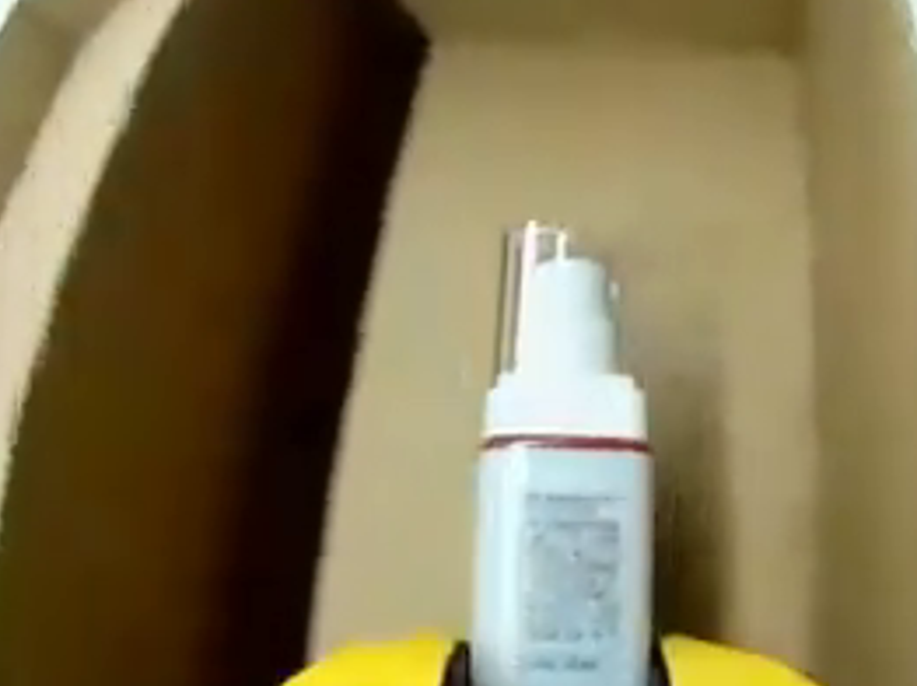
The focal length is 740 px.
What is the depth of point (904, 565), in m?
0.112
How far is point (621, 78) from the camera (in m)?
0.234
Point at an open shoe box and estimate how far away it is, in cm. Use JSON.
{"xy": [68, 397], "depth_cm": 11.5}
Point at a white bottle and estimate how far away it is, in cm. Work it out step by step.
Location: (561, 572)
Opposite edges: (475, 575), (654, 582)
Size in pixels = sqrt((654 - 475)^2 + (582 - 575)^2) = 179 px
Real size: about 2.6 cm
Depth = focal length * real size / size in pixels = 740 * 2.6 / 179 = 10.7 cm
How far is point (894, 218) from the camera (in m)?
0.134
